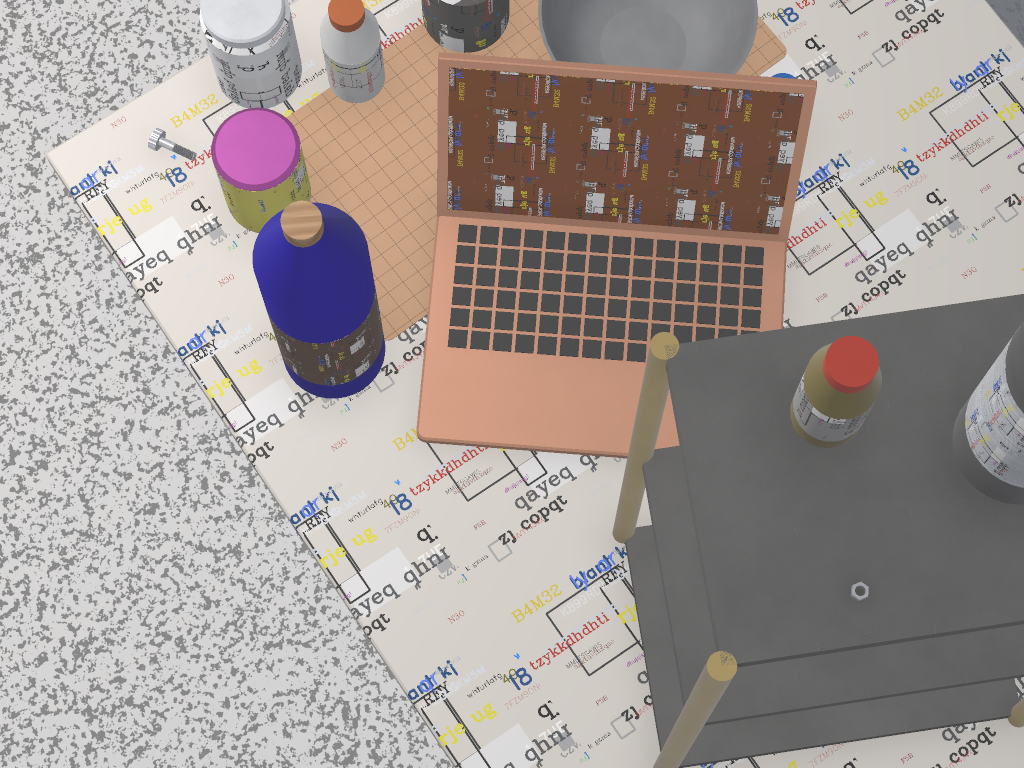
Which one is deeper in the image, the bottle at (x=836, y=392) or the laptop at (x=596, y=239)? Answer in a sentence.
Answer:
Of the laptop at (x=596, y=239) and the bottle at (x=836, y=392), the more distant from the viewpoint is the laptop.
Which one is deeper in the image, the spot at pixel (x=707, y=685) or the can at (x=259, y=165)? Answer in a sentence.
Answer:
Of the can at (x=259, y=165) and the spot at pixel (x=707, y=685), the more distant from the viewpoint is the can at (x=259, y=165).
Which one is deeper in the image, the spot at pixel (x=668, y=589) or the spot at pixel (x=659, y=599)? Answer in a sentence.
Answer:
Of the spot at pixel (x=659, y=599) and the spot at pixel (x=668, y=589), the more distant from the viewpoint is the spot at pixel (x=659, y=599).
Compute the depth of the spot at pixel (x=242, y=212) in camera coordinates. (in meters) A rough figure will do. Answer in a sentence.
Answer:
From the look of it, the spot at pixel (x=242, y=212) is 1.9 meters from the camera.
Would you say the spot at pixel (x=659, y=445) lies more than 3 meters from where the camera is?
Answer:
No
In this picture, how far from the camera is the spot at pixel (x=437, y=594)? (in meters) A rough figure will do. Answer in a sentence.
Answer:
From the lens, the spot at pixel (x=437, y=594) is about 1.8 meters away.
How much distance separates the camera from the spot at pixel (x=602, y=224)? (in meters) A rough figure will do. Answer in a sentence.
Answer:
Along the camera's viewing axis, the spot at pixel (x=602, y=224) is 1.9 meters out.
